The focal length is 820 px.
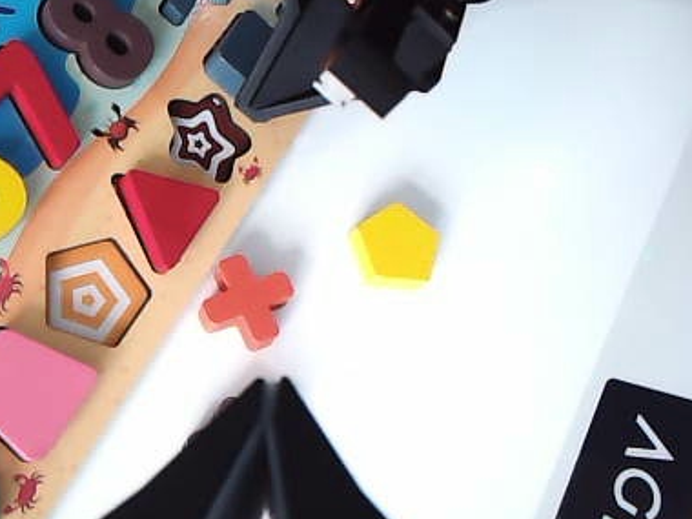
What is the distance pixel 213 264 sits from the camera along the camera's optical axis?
1.076 feet

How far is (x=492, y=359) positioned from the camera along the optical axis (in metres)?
0.374

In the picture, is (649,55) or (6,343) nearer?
(6,343)

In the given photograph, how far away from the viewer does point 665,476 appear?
39.8 cm

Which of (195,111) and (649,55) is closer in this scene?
(195,111)

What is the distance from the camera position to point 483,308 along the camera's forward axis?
14.92 inches

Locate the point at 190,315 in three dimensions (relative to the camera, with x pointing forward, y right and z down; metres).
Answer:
(0.319, -0.061, 0.022)

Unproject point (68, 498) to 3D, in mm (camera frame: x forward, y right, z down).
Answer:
(279, -95, 82)

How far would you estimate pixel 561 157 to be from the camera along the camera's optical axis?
425mm

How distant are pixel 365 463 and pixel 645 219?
208 mm

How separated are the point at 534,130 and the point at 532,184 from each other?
0.031 metres

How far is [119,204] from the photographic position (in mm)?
315

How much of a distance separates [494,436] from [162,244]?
16.6 centimetres

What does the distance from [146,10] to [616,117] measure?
250mm

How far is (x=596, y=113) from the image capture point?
1.454 ft

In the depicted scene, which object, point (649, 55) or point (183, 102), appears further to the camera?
point (649, 55)

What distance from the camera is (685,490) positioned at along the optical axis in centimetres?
40.0
